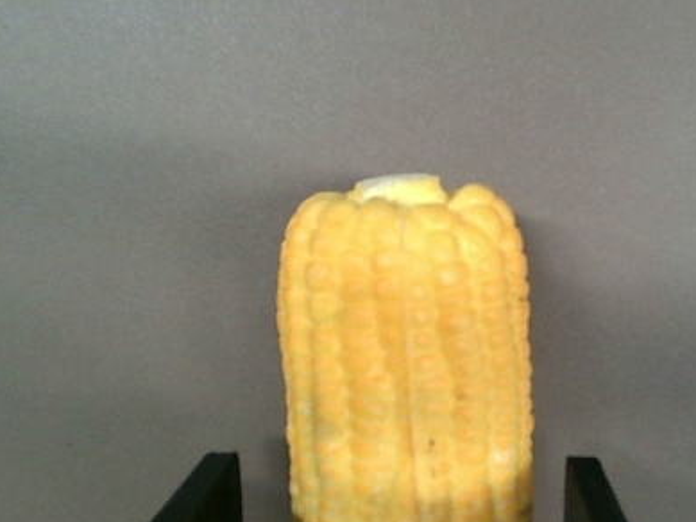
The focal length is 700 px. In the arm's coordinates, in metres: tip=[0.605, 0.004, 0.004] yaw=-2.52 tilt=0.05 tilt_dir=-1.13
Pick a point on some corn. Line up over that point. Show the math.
Corn: at (405, 410)
Where the gripper would land: (408, 483)
Offset right in the picture ≈ 0.002 m
Offset up in the picture ≈ 0.030 m
Picture right, in the arm's axes = (cos(yaw), sin(yaw)) = (cos(-2.52), sin(-2.52)) = (-0.813, -0.582)
Picture up, in the arm's axes = (-sin(yaw), cos(yaw)) = (0.582, -0.813)
Move = offset right * picture right + offset up * picture up = 0.002 * (-0.813, -0.582) + 0.030 * (0.582, -0.813) = (0.016, -0.026) m
Goal = tip + move = (0.605, 0.004) + (0.016, -0.026) = (0.621, -0.022) m
Distance to move = sqrt(0.016^2 + (-0.026)^2) = 0.031 m
Lined up before the move (within 0.02 m)? 0.031 >= 0.02, so no
